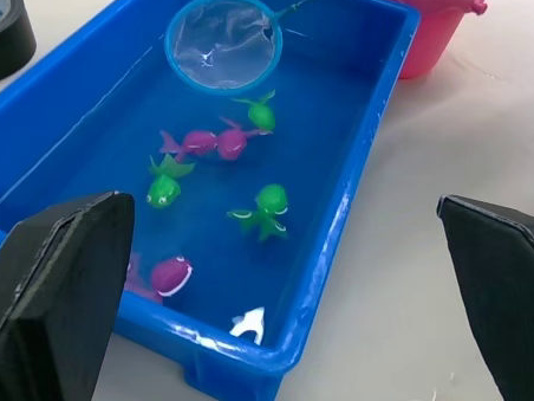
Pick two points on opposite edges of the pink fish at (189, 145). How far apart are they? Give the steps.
Actual span ≈ 3.6 cm
Edge pixels: (162, 147), (216, 145)
Span in the image = √((216 - 162)² + (147 - 145)²) = 54 px
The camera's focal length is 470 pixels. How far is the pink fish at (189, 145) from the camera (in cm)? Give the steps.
Distance = focal length × actual span / span in the image = 470 × 3.6 / 54 = 31.3 cm
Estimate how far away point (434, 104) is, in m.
0.405
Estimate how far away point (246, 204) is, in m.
0.286
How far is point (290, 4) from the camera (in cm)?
36.5
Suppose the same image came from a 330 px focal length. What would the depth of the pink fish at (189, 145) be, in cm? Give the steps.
Distance = focal length × actual span / span in the image = 330 × 3.6 / 54 = 22.0 cm
